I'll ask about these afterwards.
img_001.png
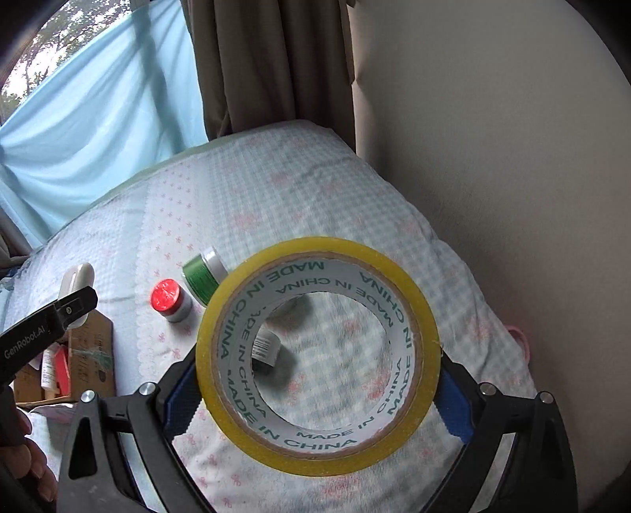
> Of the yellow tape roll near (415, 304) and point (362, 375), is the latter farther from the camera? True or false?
true
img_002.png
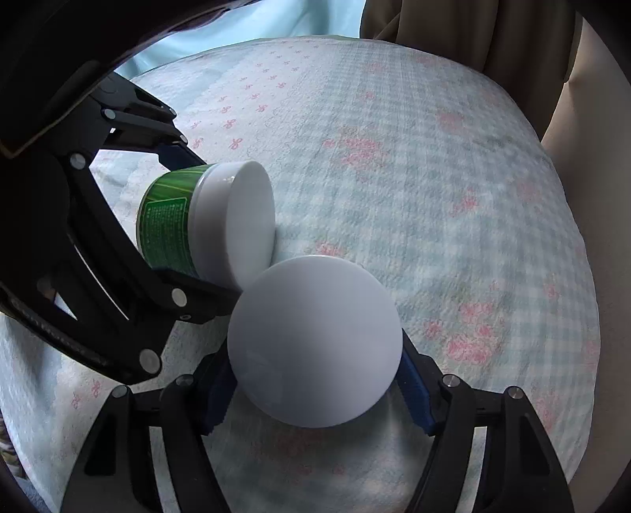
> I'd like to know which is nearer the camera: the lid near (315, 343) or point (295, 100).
the lid near (315, 343)
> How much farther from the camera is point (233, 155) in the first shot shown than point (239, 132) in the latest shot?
330 millimeters
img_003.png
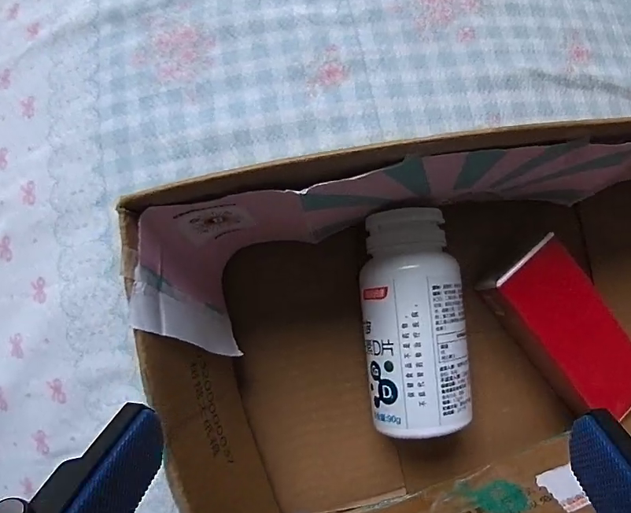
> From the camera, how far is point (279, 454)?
236 millimeters
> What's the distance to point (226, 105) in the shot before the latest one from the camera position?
216 millimeters
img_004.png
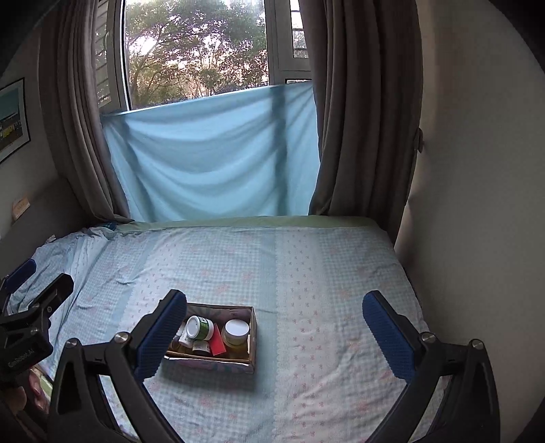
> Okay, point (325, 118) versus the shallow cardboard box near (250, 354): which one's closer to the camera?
the shallow cardboard box near (250, 354)
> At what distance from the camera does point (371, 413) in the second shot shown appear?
102 millimeters
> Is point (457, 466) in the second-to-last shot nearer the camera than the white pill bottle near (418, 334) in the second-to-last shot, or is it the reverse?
the white pill bottle near (418, 334) in the second-to-last shot
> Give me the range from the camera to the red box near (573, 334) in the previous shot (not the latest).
205 millimeters
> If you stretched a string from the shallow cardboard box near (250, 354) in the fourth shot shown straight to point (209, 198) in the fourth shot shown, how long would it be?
943 millimeters
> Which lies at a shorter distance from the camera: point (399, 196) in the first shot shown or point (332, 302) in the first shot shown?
point (332, 302) in the first shot shown
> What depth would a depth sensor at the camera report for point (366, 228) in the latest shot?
894 millimeters
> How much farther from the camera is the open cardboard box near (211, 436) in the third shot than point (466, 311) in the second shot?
69 millimeters
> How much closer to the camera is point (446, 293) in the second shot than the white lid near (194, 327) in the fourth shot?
389 millimeters
